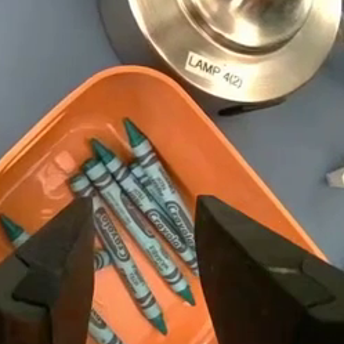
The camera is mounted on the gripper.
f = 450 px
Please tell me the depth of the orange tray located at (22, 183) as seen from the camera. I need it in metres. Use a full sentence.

The orange tray located at (22, 183) is at a depth of 0.200 metres.

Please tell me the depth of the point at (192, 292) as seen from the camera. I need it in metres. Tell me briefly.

The point at (192, 292) is at a depth of 0.237 metres.

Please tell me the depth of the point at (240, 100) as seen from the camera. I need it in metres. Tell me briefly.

The point at (240, 100) is at a depth of 0.219 metres.

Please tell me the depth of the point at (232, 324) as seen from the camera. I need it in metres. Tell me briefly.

The point at (232, 324) is at a depth of 0.088 metres.

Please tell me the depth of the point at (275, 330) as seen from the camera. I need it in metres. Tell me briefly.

The point at (275, 330) is at a depth of 0.072 metres.

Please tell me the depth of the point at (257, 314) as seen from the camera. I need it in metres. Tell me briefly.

The point at (257, 314) is at a depth of 0.077 metres.

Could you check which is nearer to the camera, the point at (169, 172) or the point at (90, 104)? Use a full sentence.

Weighing the point at (169, 172) against the point at (90, 104) for camera distance, the nearer is the point at (90, 104).

